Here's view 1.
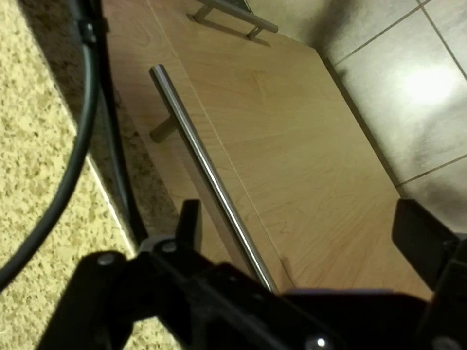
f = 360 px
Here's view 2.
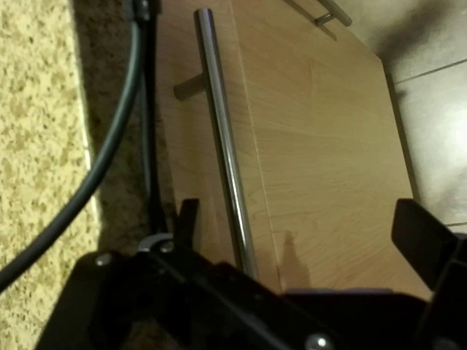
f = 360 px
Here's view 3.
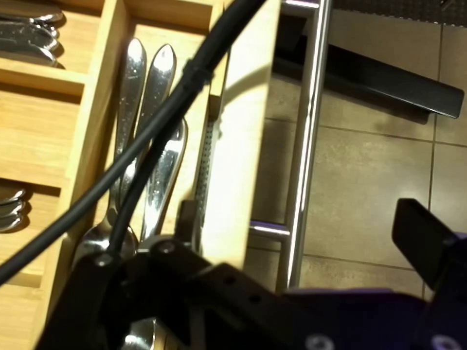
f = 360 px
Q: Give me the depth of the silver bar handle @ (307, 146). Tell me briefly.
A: About 18.3 centimeters from the camera.
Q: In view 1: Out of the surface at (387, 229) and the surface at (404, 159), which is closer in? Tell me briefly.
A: Looks like the surface at (387, 229).
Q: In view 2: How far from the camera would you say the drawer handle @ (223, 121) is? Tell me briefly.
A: Its depth is about 20.0 centimeters.
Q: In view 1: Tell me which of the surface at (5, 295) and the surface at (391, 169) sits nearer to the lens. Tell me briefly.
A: The surface at (5, 295) is closer to the camera.
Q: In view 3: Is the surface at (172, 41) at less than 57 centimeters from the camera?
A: yep
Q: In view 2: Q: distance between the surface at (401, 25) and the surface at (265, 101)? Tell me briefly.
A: About 70.9 centimeters, straight-line.
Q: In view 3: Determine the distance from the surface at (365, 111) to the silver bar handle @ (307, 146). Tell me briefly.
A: My estimate is 87.4 centimeters.
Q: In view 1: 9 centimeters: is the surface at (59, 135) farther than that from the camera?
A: yep
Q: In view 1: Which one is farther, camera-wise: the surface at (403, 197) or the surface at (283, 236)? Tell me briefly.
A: The surface at (403, 197), I'd say.
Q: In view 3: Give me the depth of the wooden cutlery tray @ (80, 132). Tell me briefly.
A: I'd estimate 20.4 centimeters.
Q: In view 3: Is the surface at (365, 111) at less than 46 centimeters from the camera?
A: nope
